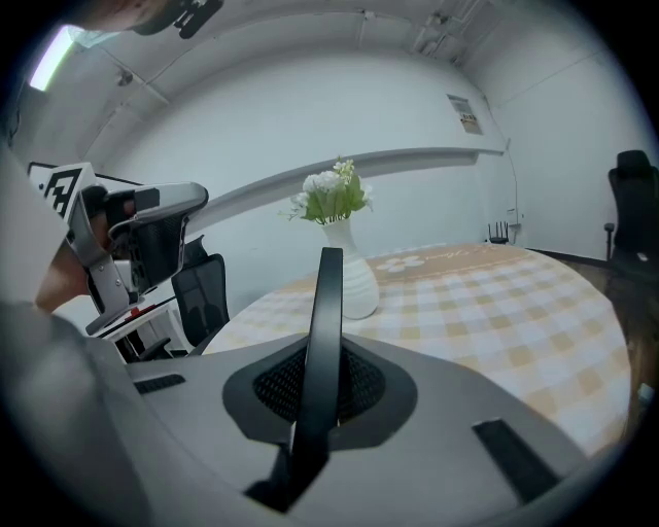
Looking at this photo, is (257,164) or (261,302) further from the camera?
(257,164)

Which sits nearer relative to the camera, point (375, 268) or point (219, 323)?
point (375, 268)

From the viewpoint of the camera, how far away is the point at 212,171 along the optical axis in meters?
1.007

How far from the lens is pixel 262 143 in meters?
1.003

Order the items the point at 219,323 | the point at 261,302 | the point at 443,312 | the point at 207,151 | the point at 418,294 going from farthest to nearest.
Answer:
the point at 207,151 → the point at 219,323 → the point at 261,302 → the point at 418,294 → the point at 443,312

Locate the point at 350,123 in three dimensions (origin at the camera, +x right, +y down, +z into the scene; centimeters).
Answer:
(18.6, -109.4, 101.3)

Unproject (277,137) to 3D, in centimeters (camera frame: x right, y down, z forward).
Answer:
(-39.2, -94.6, 100.3)

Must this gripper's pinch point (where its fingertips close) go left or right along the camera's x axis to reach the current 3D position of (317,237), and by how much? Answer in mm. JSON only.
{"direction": "left", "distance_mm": 76}

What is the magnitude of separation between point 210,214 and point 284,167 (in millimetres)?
816

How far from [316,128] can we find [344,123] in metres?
0.231

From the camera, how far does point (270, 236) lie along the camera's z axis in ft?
4.137

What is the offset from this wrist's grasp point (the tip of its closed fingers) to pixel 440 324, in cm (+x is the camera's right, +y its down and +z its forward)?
(18.7, 5.4, 9.8)

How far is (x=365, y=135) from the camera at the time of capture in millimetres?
1035

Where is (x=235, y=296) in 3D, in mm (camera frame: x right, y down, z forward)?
(-864, 364, 1305)

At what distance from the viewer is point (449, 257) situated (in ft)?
1.470

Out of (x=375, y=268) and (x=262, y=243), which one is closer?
(x=375, y=268)

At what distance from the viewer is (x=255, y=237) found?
4.117 ft

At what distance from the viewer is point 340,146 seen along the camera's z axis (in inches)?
41.01

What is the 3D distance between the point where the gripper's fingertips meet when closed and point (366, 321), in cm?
21.0

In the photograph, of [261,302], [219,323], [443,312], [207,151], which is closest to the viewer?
[443,312]

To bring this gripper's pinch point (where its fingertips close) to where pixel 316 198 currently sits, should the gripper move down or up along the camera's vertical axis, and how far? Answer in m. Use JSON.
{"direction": "up", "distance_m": 0.159}

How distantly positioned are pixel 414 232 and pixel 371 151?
0.798 meters

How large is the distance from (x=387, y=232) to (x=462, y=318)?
3.938 ft

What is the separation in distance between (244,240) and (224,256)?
0.252m

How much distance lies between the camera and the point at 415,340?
0.648ft

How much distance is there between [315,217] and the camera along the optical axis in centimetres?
29.2

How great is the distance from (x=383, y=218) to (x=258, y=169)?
3.595 feet
